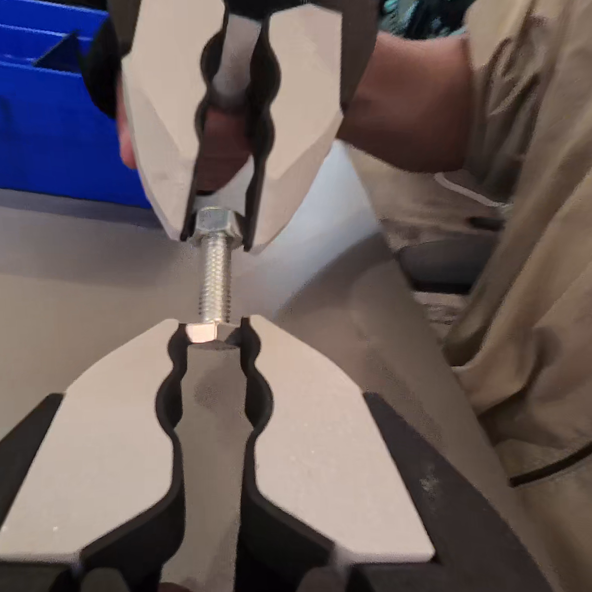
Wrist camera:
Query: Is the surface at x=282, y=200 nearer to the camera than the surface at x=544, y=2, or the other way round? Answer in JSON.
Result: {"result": "surface at x=282, y=200"}
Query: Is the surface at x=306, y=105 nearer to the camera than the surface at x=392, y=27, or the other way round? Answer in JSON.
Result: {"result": "surface at x=306, y=105"}
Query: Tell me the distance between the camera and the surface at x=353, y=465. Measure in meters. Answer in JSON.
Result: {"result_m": 0.077}
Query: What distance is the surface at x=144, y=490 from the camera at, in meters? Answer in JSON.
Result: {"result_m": 0.064}
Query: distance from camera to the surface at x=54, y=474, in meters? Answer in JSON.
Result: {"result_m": 0.064}
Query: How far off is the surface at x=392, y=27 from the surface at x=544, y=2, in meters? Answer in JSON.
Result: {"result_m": 4.646}
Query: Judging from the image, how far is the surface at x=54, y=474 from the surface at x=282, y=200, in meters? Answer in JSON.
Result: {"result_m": 0.098}
